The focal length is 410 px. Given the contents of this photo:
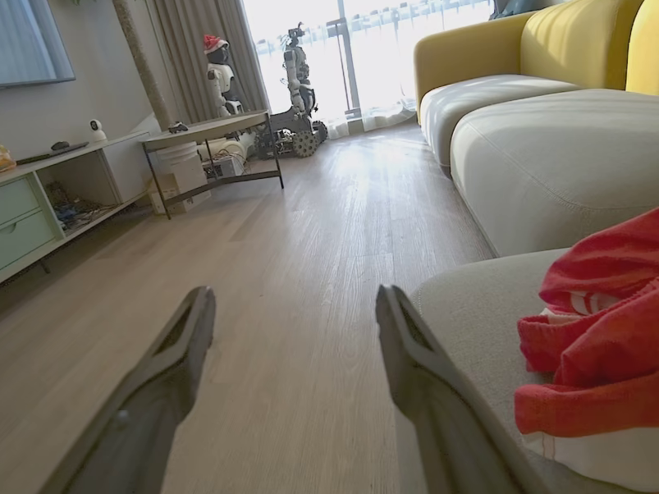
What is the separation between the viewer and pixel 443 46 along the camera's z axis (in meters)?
2.62

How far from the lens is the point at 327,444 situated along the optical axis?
2.417ft

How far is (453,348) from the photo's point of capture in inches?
15.65

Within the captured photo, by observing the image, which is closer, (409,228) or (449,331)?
(449,331)

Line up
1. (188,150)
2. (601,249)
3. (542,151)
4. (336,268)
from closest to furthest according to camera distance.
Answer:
(601,249) < (542,151) < (336,268) < (188,150)

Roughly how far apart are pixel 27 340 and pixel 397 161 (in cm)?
200.1

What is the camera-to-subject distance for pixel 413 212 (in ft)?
5.41

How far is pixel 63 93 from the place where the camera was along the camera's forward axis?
222.1 cm

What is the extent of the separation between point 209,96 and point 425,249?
9.493ft

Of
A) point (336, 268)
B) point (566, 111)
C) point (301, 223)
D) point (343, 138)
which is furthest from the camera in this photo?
point (343, 138)

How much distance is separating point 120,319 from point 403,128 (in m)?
2.70

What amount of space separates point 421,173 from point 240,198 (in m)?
1.05

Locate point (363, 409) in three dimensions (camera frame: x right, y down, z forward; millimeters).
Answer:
(64, 310, 793)

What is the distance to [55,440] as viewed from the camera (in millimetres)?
847

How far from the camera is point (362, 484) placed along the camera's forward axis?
25.88 inches

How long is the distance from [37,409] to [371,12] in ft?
12.10

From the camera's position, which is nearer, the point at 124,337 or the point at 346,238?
the point at 124,337

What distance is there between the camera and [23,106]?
6.389 ft

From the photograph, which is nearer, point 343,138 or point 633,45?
point 633,45

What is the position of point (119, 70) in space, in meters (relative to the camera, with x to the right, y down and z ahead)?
(-1.513, -1.271, 2.746)

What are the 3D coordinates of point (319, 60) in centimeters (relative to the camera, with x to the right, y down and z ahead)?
(-9.0, -169.8, 363.6)

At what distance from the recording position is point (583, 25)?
1651mm

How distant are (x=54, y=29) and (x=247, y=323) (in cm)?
223.5
